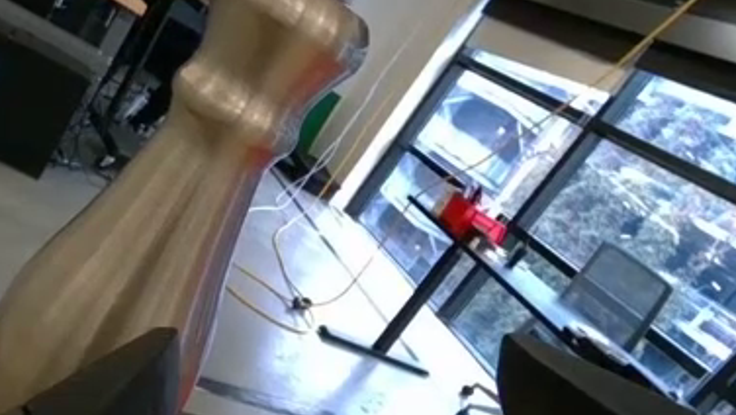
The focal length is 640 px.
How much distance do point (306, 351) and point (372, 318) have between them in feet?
2.96

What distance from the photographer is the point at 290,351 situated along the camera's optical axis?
2.61 metres

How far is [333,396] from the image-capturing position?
2.51m

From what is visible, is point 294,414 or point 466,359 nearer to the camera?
point 294,414

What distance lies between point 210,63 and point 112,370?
87 millimetres

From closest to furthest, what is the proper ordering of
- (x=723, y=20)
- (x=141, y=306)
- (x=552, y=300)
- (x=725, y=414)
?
(x=141, y=306), (x=552, y=300), (x=725, y=414), (x=723, y=20)

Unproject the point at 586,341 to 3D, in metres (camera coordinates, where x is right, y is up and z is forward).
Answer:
(0.668, -0.421, 2.060)

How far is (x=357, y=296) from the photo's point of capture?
3.70 meters

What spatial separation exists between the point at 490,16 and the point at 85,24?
3486 mm

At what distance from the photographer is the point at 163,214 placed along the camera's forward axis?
0.15 m

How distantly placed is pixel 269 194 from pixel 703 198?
8.597ft

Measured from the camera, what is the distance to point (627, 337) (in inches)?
130.58

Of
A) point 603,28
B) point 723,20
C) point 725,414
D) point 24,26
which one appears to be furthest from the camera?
point 603,28

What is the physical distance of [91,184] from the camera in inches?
107.73

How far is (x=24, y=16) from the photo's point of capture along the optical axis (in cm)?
237.2

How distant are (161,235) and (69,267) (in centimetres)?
2.5

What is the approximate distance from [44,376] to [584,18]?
486.5 cm

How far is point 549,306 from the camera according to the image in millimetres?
2490

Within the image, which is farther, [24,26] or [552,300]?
[552,300]

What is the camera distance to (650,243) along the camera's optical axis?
3.83 metres

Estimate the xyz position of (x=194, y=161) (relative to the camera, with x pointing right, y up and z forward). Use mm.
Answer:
(-43, 11, 152)

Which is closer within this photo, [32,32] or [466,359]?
[32,32]

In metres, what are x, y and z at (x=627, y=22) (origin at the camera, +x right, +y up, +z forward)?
(1.562, 1.127, 4.215)
